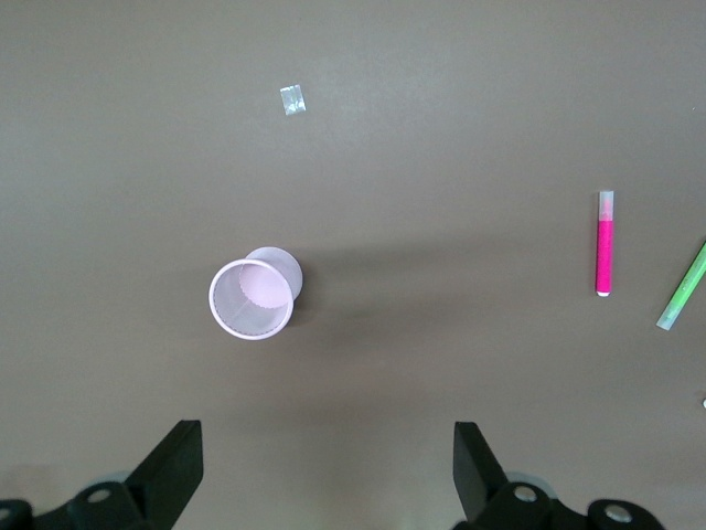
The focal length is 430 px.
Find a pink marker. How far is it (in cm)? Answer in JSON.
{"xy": [603, 253], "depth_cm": 52.2}
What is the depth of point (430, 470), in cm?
61.1
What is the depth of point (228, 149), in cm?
51.3
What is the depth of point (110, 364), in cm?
58.5
